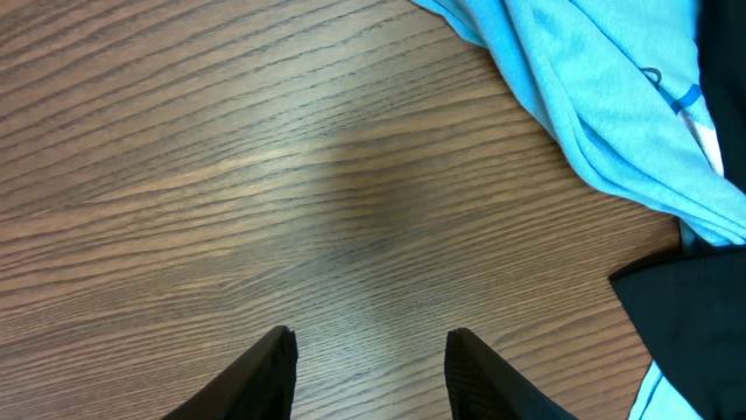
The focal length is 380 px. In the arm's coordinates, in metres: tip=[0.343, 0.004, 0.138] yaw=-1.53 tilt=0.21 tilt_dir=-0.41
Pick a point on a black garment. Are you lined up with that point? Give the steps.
Black garment: pixel (682, 295)
Going straight down, the gripper lands at: (349, 209)
Error right in the picture ≈ 0.216 m
Error up in the picture ≈ -0.058 m
Picture right, in the arm's axes = (cos(yaw), sin(yaw)) = (cos(-1.53), sin(-1.53)) = (0.041, -0.999)
Picture up, in the arm's axes = (-sin(yaw), cos(yaw)) = (0.999, 0.041)
Move = error right × picture right + error up × picture up = 0.216 × (0.041, -0.999) + (-0.058) × (0.999, 0.041) = (-0.049, -0.218) m
Goal = tip + move = (0.343, 0.004) + (-0.049, -0.218) = (0.294, -0.214) m
Distance to move = √((-0.049)² + (-0.218)²) = 0.223 m
Lined up (within 0.02 m)? 0.223 ≥ 0.02, so no
